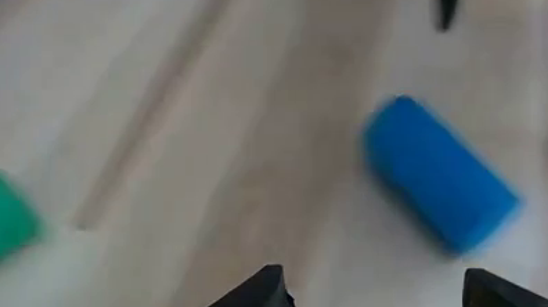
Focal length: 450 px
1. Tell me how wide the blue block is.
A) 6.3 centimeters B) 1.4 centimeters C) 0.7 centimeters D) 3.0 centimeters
D)
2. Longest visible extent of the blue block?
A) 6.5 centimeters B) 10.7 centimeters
A)
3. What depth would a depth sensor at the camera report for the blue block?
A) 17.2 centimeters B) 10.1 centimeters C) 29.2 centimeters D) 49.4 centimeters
A)
